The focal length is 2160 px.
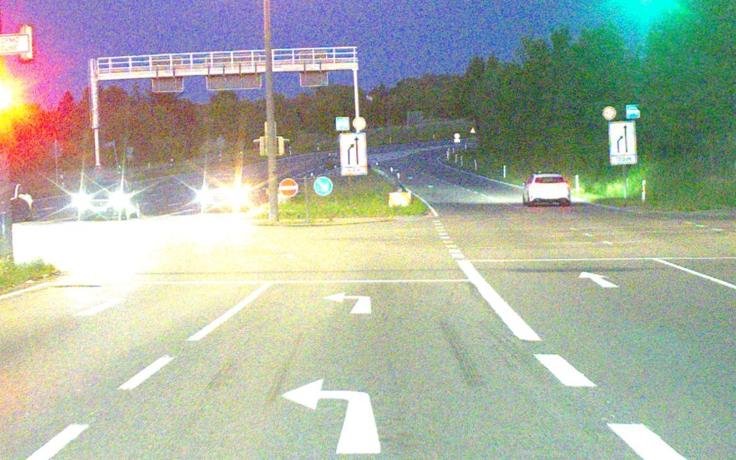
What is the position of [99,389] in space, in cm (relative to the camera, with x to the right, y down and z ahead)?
(-209, 124, 1680)

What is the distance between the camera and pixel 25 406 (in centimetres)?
1561

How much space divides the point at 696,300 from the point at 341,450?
17256 mm

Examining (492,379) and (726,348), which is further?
(726,348)

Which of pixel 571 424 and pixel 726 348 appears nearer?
pixel 571 424

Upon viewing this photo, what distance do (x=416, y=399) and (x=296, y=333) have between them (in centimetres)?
773

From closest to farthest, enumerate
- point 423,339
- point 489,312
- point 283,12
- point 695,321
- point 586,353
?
point 586,353, point 423,339, point 695,321, point 489,312, point 283,12

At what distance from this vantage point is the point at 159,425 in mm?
14269

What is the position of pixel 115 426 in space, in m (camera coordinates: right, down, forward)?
(-1.67, 1.29, 14.22)

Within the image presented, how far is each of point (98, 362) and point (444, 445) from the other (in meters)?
7.22

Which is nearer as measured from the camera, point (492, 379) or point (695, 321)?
point (492, 379)

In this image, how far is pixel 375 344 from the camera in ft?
72.1

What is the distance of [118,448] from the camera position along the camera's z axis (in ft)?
42.5

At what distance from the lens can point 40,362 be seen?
19555mm

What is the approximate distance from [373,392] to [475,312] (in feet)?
34.6

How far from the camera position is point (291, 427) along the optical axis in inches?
561

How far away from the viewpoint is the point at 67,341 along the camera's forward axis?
73.5 feet

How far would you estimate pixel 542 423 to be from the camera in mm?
14556

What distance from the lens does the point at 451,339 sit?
22.4 meters

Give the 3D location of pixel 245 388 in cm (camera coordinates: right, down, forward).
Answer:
(-96, 124, 1698)

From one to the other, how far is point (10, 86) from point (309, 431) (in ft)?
82.0

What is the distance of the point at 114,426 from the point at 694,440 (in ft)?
12.3

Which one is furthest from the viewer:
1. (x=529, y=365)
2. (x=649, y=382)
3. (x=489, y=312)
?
(x=489, y=312)
